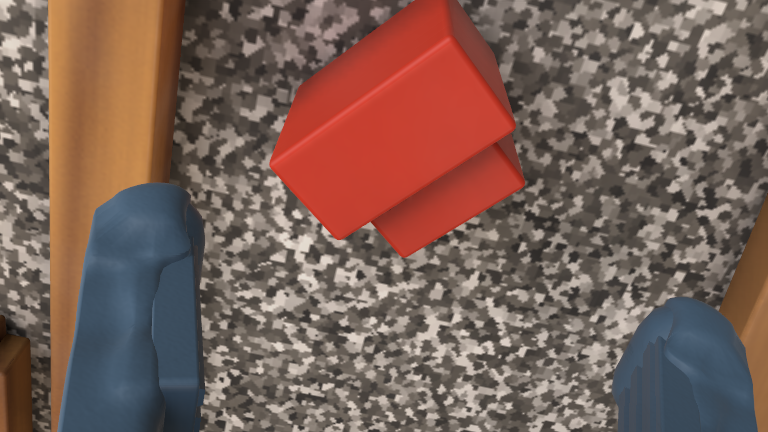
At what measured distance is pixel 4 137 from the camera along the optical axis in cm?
28.2

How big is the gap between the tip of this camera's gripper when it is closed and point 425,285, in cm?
19.0

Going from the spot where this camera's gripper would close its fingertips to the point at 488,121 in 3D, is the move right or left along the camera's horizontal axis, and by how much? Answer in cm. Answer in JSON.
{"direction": "right", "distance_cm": 2.3}

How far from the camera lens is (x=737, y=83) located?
0.26m

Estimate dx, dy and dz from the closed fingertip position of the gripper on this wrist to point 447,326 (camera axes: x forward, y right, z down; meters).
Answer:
(0.200, 0.023, 0.037)

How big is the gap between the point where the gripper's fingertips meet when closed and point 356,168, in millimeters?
92

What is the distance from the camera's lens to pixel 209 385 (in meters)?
0.35

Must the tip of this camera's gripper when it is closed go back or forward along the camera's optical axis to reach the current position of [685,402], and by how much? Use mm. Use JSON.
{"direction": "back", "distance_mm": 22}

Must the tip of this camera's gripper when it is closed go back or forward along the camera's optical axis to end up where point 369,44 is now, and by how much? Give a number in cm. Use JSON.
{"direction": "forward", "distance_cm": 11.9}

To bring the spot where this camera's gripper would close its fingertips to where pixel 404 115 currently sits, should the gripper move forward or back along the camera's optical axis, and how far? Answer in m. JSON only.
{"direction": "forward", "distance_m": 0.078}

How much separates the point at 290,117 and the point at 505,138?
0.233 ft

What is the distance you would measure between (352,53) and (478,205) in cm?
7.0

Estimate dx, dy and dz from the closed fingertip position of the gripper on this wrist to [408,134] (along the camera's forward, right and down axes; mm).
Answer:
(81, 1, -36)

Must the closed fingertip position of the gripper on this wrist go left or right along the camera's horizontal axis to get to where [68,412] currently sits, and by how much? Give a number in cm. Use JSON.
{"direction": "left", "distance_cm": 4.0}

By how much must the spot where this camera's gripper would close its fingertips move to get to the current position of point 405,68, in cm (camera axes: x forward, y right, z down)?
(7.2, 0.0, -5.3)

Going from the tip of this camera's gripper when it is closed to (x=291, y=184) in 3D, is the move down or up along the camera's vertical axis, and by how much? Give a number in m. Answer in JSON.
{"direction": "up", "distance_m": 0.022}

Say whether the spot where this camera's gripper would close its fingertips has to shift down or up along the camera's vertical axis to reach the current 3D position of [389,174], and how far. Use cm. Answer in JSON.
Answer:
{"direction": "up", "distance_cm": 2.5}

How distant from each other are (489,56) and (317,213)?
0.08 meters

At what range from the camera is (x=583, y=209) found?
289 mm

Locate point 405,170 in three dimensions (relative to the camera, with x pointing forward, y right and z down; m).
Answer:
(0.209, 0.006, -0.013)
